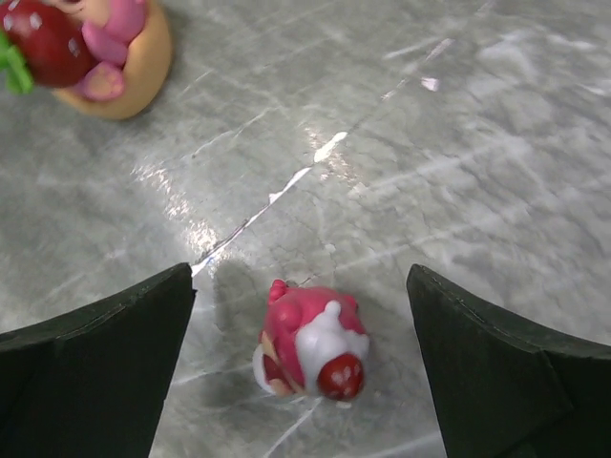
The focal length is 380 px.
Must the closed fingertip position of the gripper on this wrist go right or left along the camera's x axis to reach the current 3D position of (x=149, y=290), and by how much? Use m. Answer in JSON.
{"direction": "left", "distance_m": 0.044}

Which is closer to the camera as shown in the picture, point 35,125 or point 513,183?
point 513,183

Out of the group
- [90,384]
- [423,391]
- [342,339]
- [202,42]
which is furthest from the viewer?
[202,42]

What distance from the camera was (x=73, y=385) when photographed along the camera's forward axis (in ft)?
0.253

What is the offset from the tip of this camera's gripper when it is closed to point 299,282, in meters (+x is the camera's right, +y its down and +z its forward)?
(-0.001, 0.006, 0.015)

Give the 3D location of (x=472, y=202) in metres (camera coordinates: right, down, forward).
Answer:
(0.068, -0.010, 0.159)

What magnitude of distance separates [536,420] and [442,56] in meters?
0.149

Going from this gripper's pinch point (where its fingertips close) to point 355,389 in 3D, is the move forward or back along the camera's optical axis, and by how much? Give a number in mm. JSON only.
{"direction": "back", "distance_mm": 48}

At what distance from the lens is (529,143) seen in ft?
0.520

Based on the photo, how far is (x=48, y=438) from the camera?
0.237ft

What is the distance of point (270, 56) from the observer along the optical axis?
0.173 metres

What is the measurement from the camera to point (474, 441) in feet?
0.290

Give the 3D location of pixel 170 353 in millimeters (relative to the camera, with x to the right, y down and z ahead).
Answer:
(-48, 43, 127)

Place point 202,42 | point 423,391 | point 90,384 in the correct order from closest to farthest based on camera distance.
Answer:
point 90,384, point 423,391, point 202,42

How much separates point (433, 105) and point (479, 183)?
4.0 cm

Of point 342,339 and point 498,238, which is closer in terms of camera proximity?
point 342,339

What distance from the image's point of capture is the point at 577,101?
15.8cm

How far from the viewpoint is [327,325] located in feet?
0.360

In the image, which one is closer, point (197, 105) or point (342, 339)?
point (342, 339)

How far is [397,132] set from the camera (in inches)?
6.48

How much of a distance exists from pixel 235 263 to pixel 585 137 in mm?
160

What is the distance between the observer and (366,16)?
169 mm

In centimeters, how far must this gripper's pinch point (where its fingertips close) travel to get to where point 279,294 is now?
1.2

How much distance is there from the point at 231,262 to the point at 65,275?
8.2cm

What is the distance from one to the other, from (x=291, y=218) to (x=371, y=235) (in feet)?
0.118

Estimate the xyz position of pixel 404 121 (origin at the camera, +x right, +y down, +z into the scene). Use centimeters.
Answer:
(4.0, -4.6, 16.4)

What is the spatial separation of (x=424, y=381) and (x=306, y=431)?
55 mm
